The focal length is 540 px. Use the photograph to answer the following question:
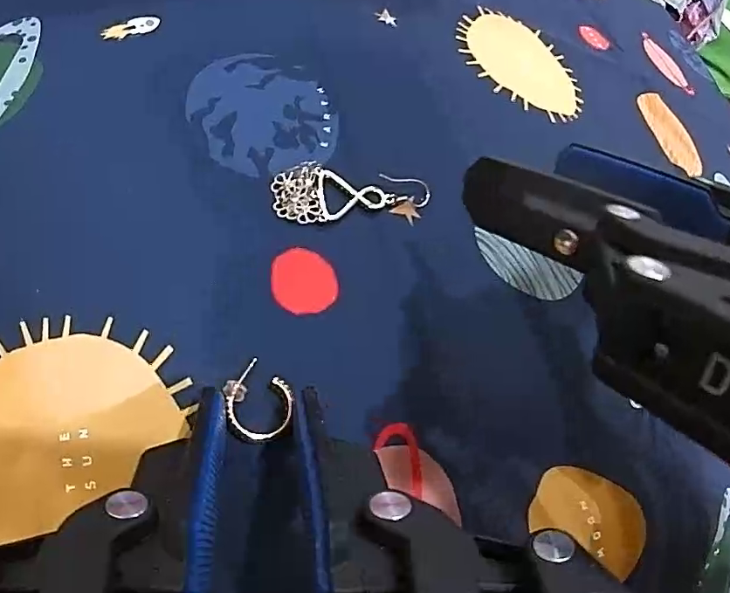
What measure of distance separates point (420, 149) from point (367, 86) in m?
0.03

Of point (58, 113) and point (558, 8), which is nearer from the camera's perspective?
point (58, 113)

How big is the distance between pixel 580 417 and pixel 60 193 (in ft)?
0.57

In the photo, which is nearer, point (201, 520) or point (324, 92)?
point (201, 520)

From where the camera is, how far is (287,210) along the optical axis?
15.6 cm

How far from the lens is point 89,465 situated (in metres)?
0.11

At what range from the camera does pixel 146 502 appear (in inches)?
3.00

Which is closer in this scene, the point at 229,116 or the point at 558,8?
the point at 229,116

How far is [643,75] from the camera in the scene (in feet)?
0.92

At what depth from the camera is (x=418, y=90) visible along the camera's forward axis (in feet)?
0.64

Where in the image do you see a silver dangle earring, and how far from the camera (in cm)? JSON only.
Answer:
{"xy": [344, 196], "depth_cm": 16.5}

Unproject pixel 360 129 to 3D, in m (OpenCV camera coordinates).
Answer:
(-0.001, -0.057, 0.178)

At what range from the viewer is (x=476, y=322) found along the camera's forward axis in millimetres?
164

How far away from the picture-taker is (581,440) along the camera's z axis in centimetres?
16.2

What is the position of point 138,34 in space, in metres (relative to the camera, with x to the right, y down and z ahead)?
(-0.077, -0.094, 0.162)

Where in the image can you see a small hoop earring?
(257, 414)

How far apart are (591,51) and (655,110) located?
50 mm

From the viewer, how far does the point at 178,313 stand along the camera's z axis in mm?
133

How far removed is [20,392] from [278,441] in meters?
0.07
